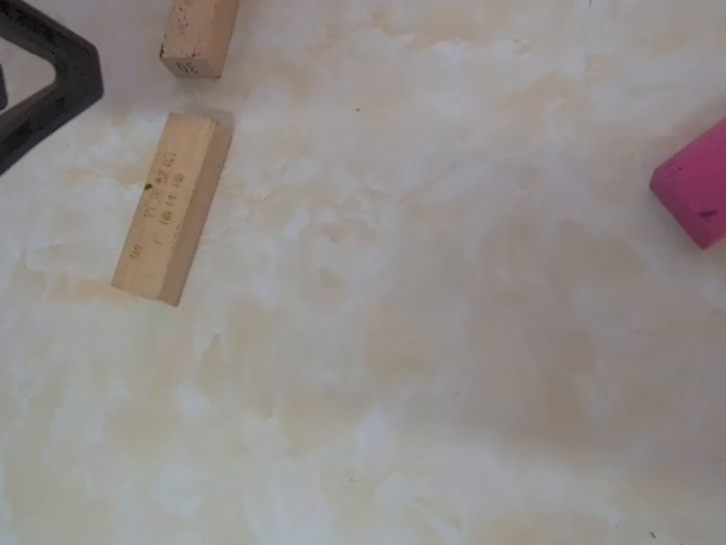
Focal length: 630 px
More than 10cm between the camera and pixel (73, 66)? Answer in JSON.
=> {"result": true}
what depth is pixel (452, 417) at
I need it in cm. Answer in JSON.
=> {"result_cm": 22.5}
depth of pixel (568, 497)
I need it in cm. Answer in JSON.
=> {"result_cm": 20.7}
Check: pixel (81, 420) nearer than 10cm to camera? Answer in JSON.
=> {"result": false}
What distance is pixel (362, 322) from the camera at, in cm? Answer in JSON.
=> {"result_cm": 24.4}
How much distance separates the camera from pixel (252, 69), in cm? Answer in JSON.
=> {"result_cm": 29.1}
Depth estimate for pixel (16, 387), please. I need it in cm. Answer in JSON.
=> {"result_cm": 27.9}
